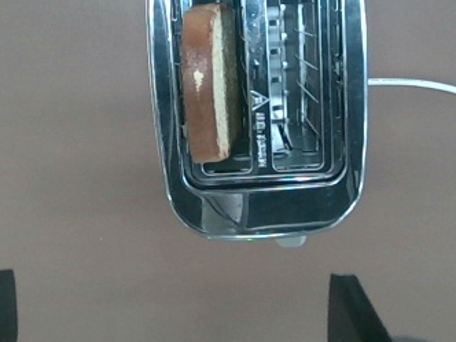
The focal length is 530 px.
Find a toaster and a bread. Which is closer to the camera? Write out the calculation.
Toaster: at (257, 14), depth ~ 37.4 cm
Bread: at (208, 50), depth ~ 32.7 cm
Comparison: 32.7 < 37.4
Closer: bread
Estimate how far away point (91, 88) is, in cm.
56.6
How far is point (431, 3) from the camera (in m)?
0.546
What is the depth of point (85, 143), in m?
0.576
